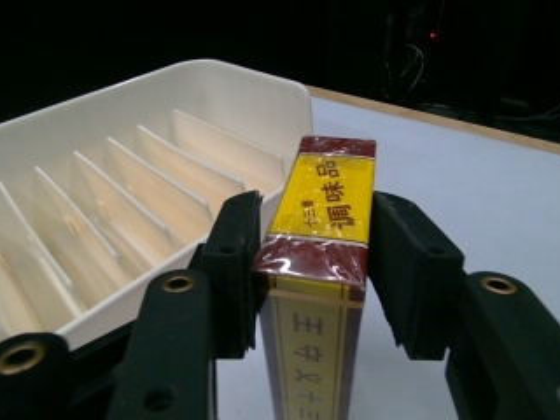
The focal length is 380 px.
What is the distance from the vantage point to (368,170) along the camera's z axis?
0.351 ft

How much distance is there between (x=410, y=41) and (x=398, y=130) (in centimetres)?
153.1

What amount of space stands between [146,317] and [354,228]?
0.159ft

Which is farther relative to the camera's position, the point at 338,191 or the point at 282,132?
the point at 282,132

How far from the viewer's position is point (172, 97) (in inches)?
11.65

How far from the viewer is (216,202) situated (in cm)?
23.4

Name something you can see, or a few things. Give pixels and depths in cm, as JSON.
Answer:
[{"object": "small box", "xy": [315, 263], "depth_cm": 8.0}]

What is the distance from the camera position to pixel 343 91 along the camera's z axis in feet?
4.91

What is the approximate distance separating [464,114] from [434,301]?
5.954 feet

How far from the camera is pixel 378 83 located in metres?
1.58

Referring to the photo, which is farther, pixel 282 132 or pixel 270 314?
pixel 282 132

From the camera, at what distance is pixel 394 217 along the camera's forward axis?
0.278ft

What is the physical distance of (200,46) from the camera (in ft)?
4.25

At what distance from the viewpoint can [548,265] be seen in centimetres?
22.6

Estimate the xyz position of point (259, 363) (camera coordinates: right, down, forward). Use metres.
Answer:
(-0.010, 0.078, 0.195)

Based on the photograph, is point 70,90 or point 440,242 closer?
point 440,242

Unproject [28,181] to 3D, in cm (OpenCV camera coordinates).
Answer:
(-16.4, -1.9, 24.8)

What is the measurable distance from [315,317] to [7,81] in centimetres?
107.1
